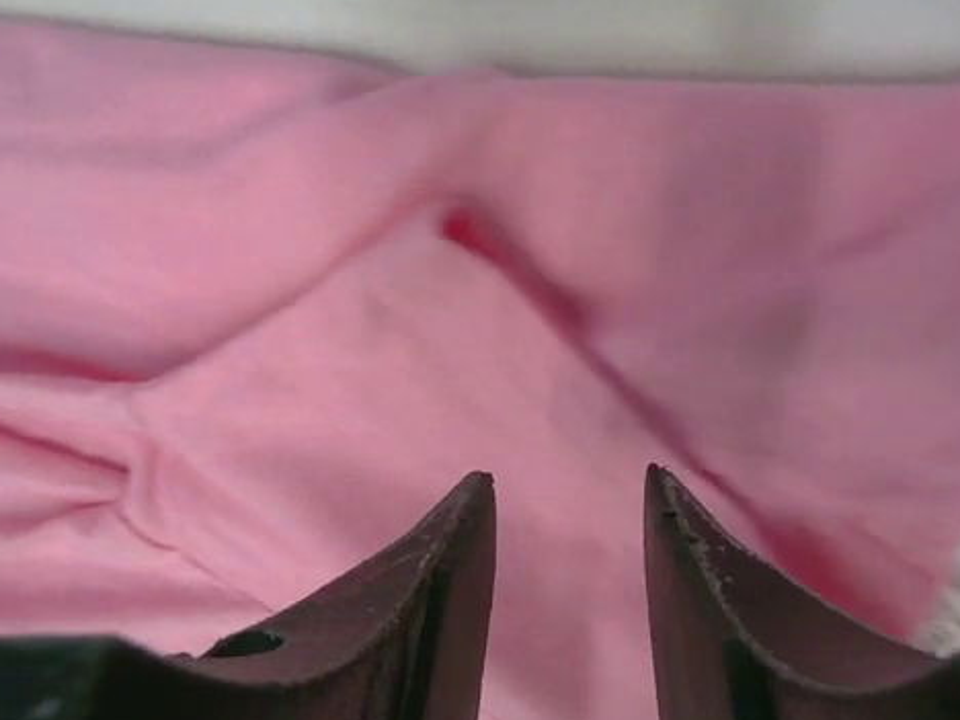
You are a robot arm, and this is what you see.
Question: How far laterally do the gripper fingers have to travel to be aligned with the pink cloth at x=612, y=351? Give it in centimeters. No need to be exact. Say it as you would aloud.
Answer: right one centimetre

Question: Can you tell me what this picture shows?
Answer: A close view of rumpled, folded pink fabric on a pale surface, with two dark gripper fingers reaching in from the bottom edge.

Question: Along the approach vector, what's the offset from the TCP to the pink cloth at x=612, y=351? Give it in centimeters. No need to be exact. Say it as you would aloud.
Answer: four centimetres

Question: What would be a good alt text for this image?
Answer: Dark gripper fingers over folded pink fabric.

